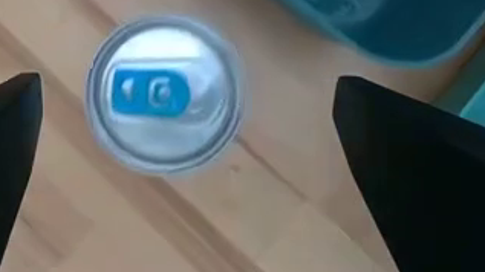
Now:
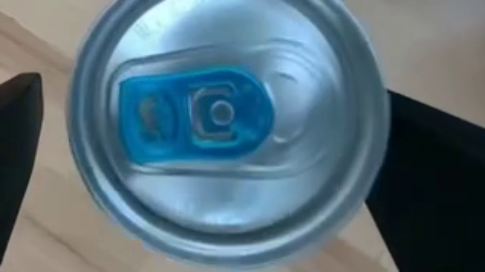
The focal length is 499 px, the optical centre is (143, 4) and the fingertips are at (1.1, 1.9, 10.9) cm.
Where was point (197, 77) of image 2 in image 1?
[154, 73]
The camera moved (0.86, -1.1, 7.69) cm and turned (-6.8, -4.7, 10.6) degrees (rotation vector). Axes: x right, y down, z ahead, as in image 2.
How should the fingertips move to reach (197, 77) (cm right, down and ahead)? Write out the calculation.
Match in image 1: (154, 73)
Lens distortion: small
With the camera's turn undone = (154, 73) rotated by (6.8, 4.7, -10.6) degrees = (202, 7)
Parallax in y = 7 - 77 = -70 px
Pixels from centre = 7 - 4 = 3 px
Depth = (focal length × move down - pixels from centre × move ahead) / parallax = (499 × (-1.1) - 3 × 7.69) / (-70) = (-548.9 - 23.07) / (-70) = -571.97 / (-70) = 8.2 cm
Right of the camera = (x - centre x) × depth / focal length = (197 - 143) × 8.2 / 499 = 0.9 cm
Down from the camera = (y - centre y) × depth / focal length = (77 - 4) × 8.2 / 499 = 1.2 cm
Offset = (right, down, depth) - fingertips = (0.9, 1.2, 8.2) - (1.1, 1.9, 10.9) = (-0.2, -0.7, -2.7) cm
If I closed now, would that point be between the fingertips? maybe
